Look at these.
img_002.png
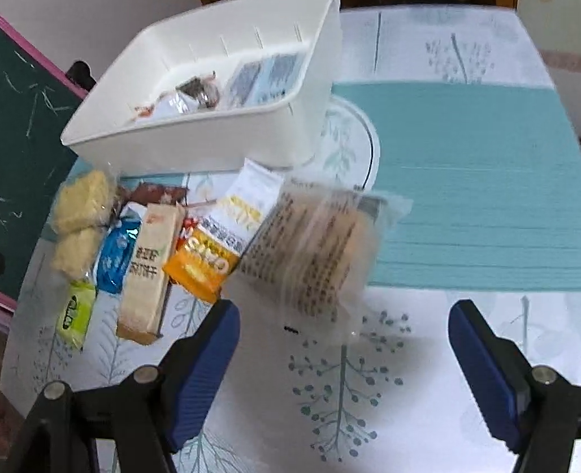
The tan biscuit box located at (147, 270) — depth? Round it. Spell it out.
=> Twenty-eight centimetres
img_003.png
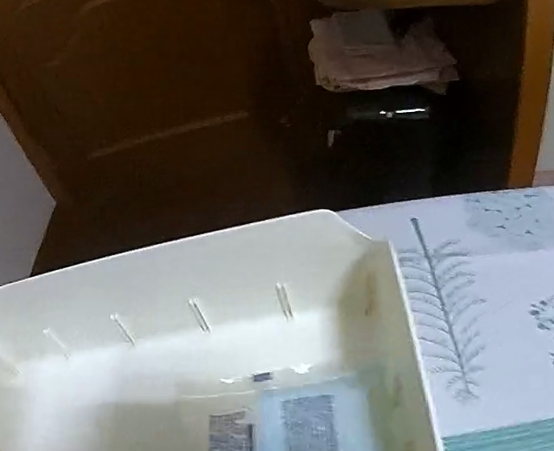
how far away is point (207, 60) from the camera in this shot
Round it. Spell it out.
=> One hundred thirty-four centimetres
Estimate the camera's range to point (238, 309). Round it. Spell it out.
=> Thirty-two centimetres
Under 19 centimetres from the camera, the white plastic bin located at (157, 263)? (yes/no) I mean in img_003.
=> No
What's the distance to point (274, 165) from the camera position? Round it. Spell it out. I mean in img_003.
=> One hundred fifty-six centimetres
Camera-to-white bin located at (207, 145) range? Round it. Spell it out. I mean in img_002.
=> Thirty centimetres
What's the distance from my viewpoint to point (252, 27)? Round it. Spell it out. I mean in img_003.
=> One hundred twenty-eight centimetres
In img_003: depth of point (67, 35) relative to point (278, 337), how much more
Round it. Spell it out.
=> Ninety-one centimetres
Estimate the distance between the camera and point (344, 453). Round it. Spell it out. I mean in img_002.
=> Nineteen centimetres
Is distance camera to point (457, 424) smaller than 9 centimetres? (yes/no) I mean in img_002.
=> No
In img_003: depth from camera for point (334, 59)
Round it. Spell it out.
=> One hundred two centimetres
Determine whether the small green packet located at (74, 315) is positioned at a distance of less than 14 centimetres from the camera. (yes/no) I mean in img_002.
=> No
